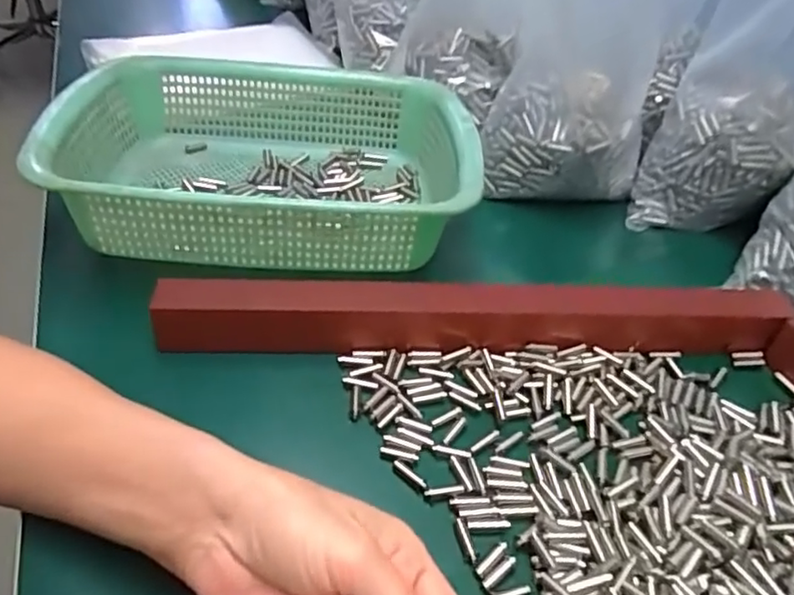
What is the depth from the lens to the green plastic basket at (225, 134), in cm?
47.8
